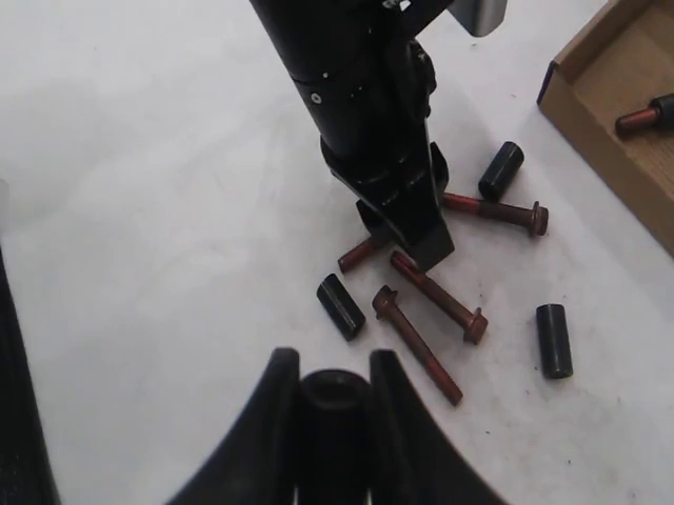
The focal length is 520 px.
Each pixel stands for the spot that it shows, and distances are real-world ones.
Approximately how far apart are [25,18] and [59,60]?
0.186 feet

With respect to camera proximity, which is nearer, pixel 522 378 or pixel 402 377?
pixel 402 377

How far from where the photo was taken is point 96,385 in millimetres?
321

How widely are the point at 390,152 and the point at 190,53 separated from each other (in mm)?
237

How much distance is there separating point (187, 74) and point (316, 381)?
1.118ft

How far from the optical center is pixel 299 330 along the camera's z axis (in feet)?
1.03

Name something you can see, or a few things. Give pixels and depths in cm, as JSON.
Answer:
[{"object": "black sleeve", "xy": [332, 422], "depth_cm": 9.7}]

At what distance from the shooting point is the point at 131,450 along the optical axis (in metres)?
0.31

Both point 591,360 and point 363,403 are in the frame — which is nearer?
point 363,403

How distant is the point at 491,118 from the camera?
0.35 m

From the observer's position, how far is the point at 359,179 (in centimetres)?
23.4

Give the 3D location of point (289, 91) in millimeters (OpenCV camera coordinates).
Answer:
(-40, -99, 375)

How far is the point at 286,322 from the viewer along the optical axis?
0.32 metres

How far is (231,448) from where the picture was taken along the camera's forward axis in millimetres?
83

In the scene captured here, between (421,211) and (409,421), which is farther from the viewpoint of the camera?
(421,211)

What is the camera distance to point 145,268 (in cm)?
34.5

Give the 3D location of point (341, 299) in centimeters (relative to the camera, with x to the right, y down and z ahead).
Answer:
(-0.2, 4.2, 30.7)

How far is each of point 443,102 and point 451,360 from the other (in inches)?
6.82
